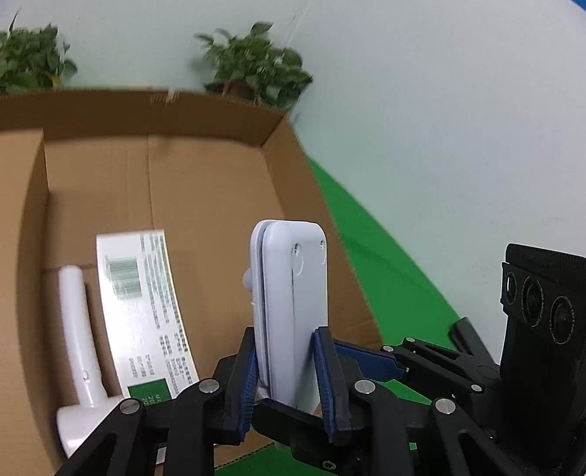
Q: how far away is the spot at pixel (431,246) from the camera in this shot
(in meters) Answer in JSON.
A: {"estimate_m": 0.601}
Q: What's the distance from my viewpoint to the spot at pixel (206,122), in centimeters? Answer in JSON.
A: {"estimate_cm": 31.6}
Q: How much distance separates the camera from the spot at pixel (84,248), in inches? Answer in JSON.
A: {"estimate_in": 7.8}
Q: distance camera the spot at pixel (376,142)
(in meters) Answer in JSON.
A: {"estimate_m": 0.711}
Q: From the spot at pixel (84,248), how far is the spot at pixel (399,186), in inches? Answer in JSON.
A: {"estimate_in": 26.9}
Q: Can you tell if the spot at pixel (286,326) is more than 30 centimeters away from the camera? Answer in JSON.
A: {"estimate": false}
